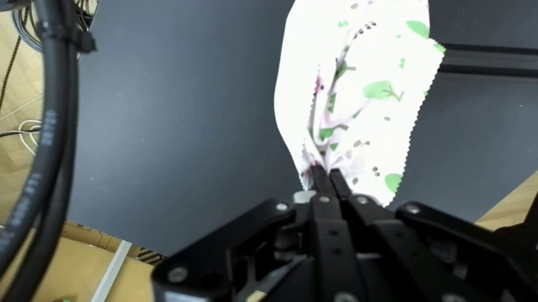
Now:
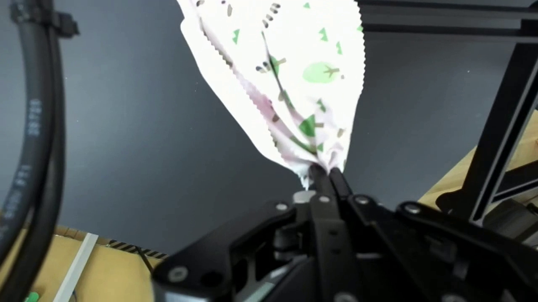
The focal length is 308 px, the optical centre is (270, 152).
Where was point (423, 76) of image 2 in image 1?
[476, 109]
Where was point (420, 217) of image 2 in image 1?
on the gripper
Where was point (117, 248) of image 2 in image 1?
[145, 261]
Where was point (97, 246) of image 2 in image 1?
[127, 259]
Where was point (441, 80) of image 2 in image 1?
[493, 114]
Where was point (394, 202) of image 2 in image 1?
hidden
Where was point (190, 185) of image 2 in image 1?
[238, 205]
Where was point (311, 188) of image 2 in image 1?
on the gripper
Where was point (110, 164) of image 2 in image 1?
[167, 181]
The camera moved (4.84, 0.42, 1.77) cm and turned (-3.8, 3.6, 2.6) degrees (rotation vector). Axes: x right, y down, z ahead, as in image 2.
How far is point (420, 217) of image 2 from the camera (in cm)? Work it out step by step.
Same point in image 1: it moves with the camera, so can't triangulate
Depth ≈ 11.5 cm
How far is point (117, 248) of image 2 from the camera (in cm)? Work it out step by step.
Same point in image 1: (145, 261)
Lens distortion: small
Corrected for the turn = (145, 261) rotated by (3.8, -3.6, -2.6) degrees = (130, 247)
Parallax in x = 130 − 117 = 13 px
Pixels from centre = 130 − 270 = -140 px
Depth = (focal length × move right − pixels from centre × move ahead) ÷ parallax = (308 × 4.84 − (-140) × 1.77) ÷ 13 = (1490.72 − (-247.8)) ÷ 13 = 1738.52 ÷ 13 = 133.7 cm
